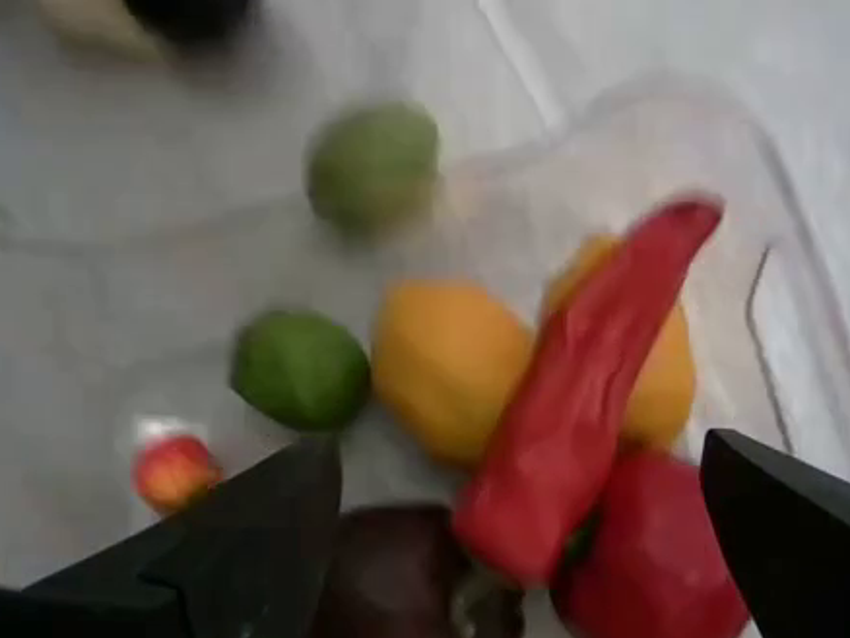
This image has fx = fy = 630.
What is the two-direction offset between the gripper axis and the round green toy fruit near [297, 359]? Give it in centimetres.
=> 6.8 cm to the left, 2.2 cm down
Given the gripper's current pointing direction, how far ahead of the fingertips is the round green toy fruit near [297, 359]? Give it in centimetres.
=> 10.6 cm
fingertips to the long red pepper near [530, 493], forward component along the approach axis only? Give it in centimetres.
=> 4.8 cm
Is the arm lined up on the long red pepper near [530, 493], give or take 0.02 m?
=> No
